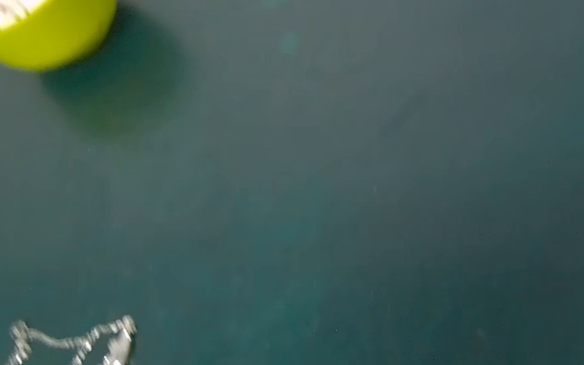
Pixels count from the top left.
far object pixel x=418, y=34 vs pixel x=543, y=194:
Pixel x=418, y=34.
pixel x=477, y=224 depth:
8.6 in.
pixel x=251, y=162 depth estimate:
11.8 in.
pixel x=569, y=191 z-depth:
8.1 in.
